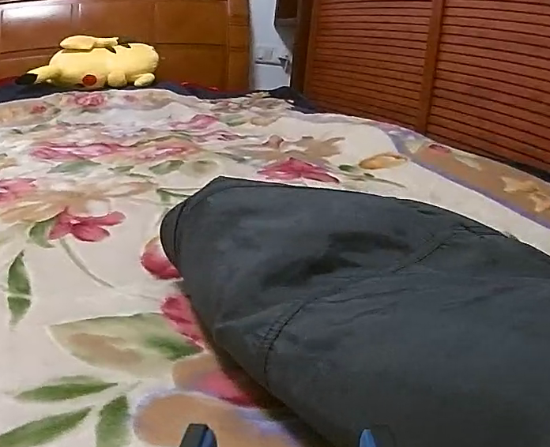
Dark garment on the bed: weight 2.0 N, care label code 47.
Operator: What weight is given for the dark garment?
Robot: 2.0 N
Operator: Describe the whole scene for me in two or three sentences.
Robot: A dark grey piece of clothing lies on a bed covered with a cream floral spread. A yellow plush toy rests at the far end by a wooden headboard, and reddish-brown louvred doors stand on the right. Two gripper tips poke in at the bottom edge.
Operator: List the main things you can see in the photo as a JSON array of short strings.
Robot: ["dark grey garment", "floral bedspread", "yellow plush toy", "wooden headboard", "louvred wooden doors", "wall socket", "gripper tips"]
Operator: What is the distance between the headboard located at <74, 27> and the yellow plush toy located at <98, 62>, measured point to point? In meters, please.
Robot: 0.291 m
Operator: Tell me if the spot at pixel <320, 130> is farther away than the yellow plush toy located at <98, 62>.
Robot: no
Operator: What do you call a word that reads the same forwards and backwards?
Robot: A palindrome
